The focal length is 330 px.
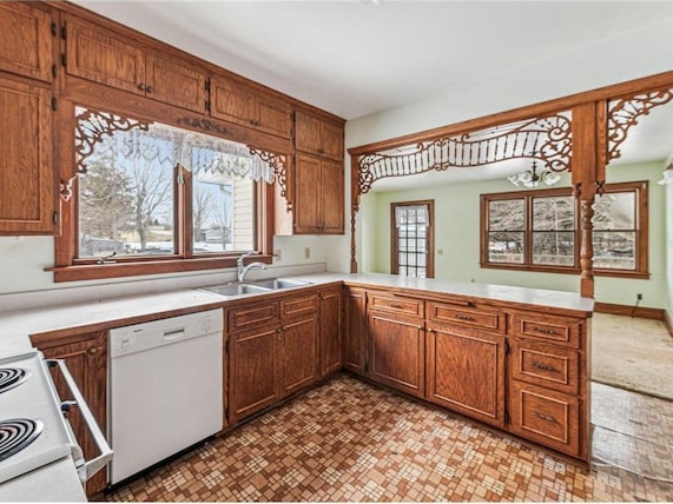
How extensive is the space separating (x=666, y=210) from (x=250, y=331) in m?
6.22

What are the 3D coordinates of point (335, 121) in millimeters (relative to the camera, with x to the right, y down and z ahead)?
(-19, -1345, 3449)

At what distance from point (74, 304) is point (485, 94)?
3.22m

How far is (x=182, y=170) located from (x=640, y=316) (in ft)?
22.2

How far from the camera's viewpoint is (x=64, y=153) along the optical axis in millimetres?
1750

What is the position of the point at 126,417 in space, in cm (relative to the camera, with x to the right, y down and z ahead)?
(-109, 86, 169)

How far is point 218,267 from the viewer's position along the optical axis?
9.18 feet

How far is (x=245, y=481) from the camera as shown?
1.79 meters

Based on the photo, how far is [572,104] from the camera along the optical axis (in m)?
2.29

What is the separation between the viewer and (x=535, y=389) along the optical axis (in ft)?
6.96

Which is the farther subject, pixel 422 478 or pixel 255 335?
pixel 255 335

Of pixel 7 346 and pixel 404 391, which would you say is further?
pixel 404 391

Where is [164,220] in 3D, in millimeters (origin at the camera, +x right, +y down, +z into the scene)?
(-1348, -244, 2557)

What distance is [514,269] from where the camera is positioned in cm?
634

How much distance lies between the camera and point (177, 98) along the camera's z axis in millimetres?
2190

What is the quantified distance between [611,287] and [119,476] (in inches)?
271

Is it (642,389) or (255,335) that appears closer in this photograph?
(255,335)

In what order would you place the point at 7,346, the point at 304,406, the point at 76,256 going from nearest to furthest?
the point at 7,346 → the point at 76,256 → the point at 304,406

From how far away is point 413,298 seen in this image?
2.63m

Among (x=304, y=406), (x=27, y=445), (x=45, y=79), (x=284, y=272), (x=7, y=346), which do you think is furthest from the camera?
(x=284, y=272)

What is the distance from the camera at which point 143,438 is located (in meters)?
1.76

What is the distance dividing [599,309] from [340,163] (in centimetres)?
523

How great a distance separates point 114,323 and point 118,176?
1.18 meters
